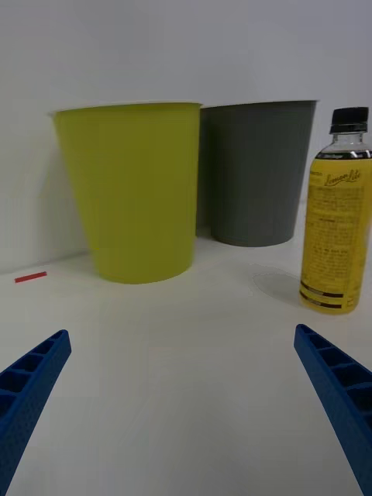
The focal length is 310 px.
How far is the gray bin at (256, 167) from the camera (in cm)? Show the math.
Real size ≈ 22.7 cm
Edges: (253, 246), (259, 103)
Size in the image = √((259 - 253)² + (246 - 103)²) = 143 px
Distance = focal length · real size / size in the image = 310 · 22.7 / 143 = 49.2 cm
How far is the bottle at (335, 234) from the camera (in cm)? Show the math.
Real size ≈ 20.5 cm
Edges: (329, 312), (347, 107)
Size in the image = √((347 - 329)² + (312 - 107)²) = 206 px
Distance = focal length · real size / size in the image = 310 · 20.5 / 206 = 30.8 cm
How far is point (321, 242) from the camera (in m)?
0.31
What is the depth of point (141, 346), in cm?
30.3
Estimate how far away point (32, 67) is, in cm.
42.7
